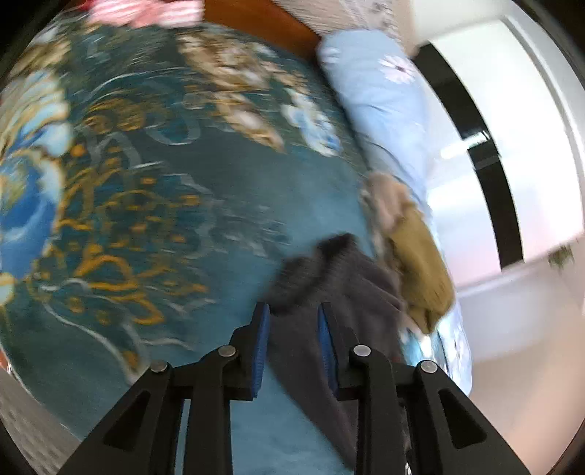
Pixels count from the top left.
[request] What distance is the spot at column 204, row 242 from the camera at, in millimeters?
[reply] 184
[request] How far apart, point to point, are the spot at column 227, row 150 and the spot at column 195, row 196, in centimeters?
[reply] 8.9
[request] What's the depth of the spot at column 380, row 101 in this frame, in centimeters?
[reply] 57.9
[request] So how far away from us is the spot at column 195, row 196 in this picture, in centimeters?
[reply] 19.1
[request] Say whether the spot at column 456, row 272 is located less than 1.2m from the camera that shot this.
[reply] No.
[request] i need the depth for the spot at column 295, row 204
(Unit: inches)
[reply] 12.1
